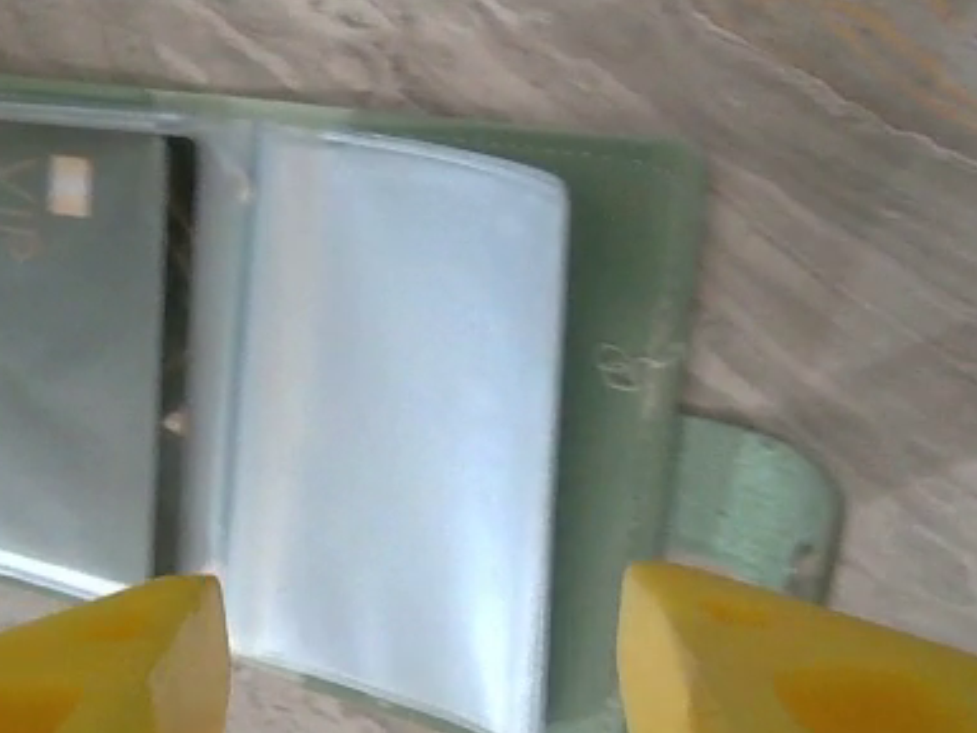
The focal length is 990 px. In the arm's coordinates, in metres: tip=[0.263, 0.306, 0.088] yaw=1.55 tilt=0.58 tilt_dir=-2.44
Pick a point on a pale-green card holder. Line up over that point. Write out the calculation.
Pale-green card holder: pixel (625, 369)
Spot straight below the gripper: (598, 449)
Gap right in the picture ~ 0.004 m
Gap up in the picture ~ 0.013 m
Picture right, in the arm's axes = (cos(yaw), sin(yaw)) = (cos(1.55), sin(1.55)) = (0.021, 1.000)
Picture up, in the arm's axes = (-sin(yaw), cos(yaw)) = (-1.000, 0.021)
Move = gap right * picture right + gap up * picture up = 0.004 * (0.021, 1.000) + 0.013 * (-1.000, 0.021) = (-0.013, 0.004) m
Goal = tip + move = (0.263, 0.306) + (-0.013, 0.004) = (0.250, 0.310) m
Distance to move = sqrt((-0.013)**2 + 0.004**2) = 0.014 m
Lined up before the move (within 0.02 m)? 0.014 < 0.02, so yes
